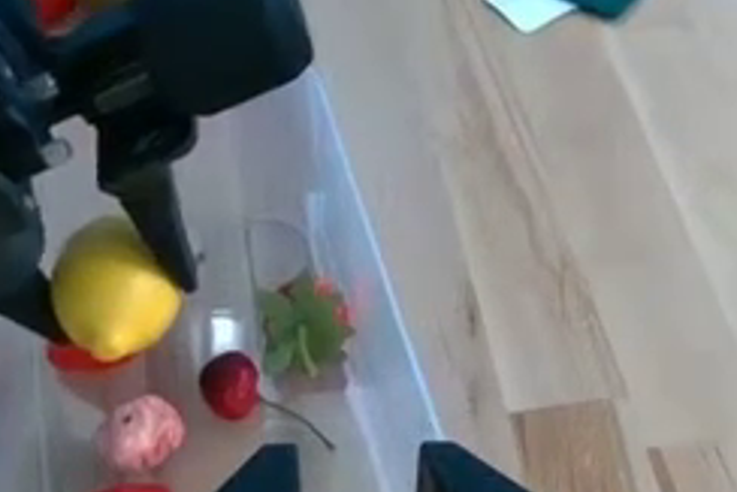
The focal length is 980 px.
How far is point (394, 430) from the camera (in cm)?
36.2
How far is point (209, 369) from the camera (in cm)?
37.4
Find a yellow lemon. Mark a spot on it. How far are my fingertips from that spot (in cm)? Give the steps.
Where the fingertips would meet: pixel (370, 486), depth ≈ 10.9 cm
Yellow lemon: pixel (116, 297), depth ≈ 31.3 cm
Forward = object depth − fingertip depth = 31.3 − 10.9 = 20.4 cm
Right of the fingertips ≈ -6.1 cm
Down from the fingertips ≈ -2.5 cm
Straight-line distance = √(forward² + right² + down²) = √(20.4² + (-6.1)² + (-2.5)²) = 21.4 cm
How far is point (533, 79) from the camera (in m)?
0.458
